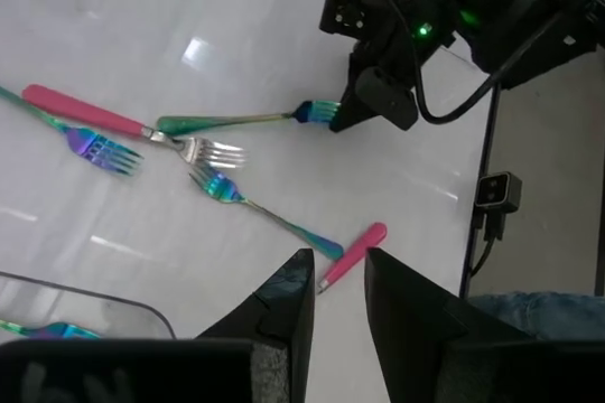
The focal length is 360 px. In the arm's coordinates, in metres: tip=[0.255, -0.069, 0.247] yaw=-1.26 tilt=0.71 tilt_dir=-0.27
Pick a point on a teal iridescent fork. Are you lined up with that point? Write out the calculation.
Teal iridescent fork: pixel (210, 178)
Where the gripper would land, going straight down: (197, 282)
Offset right in the image ≈ 0.005 m
Offset up in the image ≈ 0.097 m
Image right, in the arm's axes = (cos(yaw), sin(yaw)) = (cos(-1.26), sin(-1.26)) = (0.306, -0.952)
Image up, in the arm's axes = (-sin(yaw), cos(yaw)) = (0.952, 0.306)
Move = offset right × image right + offset up × image up = 0.005 × (0.306, -0.952) + 0.097 × (0.952, 0.306) = (0.094, 0.025) m
Target = tip + move = (0.255, -0.069) + (0.094, 0.025) = (0.349, -0.044) m
Length of the move = √(0.094² + 0.025²) = 0.097 m
Lined up (within 0.02 m)? 0.097 ≥ 0.02, so no
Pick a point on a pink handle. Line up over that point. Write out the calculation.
Pink handle: pixel (53, 101)
Where the gripper would land, going straight down: (197, 282)
Offset right in the image ≈ -0.130 m
Offset up in the image ≈ 0.149 m
Image right, in the arm's axes = (cos(yaw), sin(yaw)) = (cos(-1.26), sin(-1.26)) = (0.306, -0.952)
Image up, in the arm's axes = (-sin(yaw), cos(yaw)) = (0.952, 0.306)
Move = offset right × image right + offset up × image up = -0.130 × (0.306, -0.952) + 0.149 × (0.952, 0.306) = (0.102, 0.169) m
Target = tip + move = (0.255, -0.069) + (0.102, 0.169) = (0.357, 0.100) m
Length of the move = √(0.102² + 0.169²) = 0.197 m
Lined up already (within 0.02 m)? 0.197 ≥ 0.02, so no
